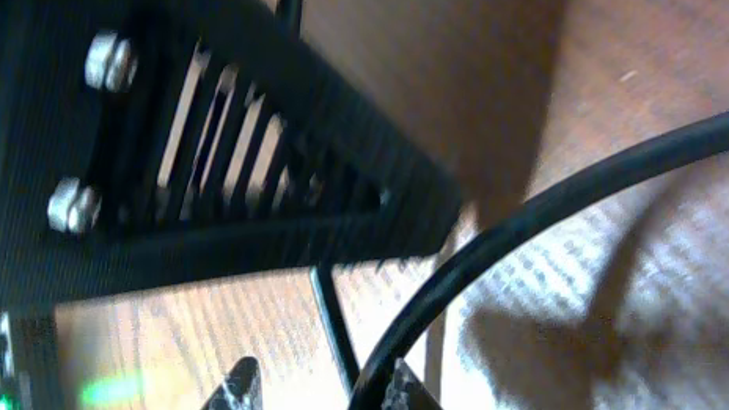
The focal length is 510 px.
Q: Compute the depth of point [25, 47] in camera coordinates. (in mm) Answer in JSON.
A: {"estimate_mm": 56}
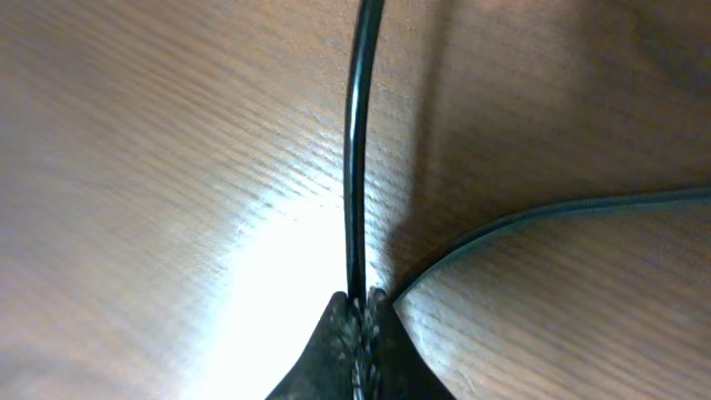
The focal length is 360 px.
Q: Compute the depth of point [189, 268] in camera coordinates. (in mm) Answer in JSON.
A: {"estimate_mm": 133}
